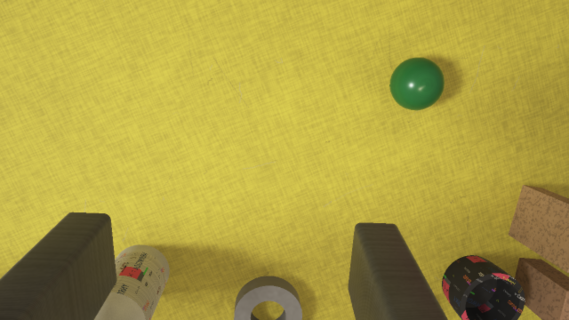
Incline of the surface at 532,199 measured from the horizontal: 90°
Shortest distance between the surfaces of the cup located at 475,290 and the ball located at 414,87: 15.0 centimeters
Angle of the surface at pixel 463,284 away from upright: 0°
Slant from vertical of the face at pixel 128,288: 0°
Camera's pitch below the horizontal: 78°
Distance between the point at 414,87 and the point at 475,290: 21.0 centimeters
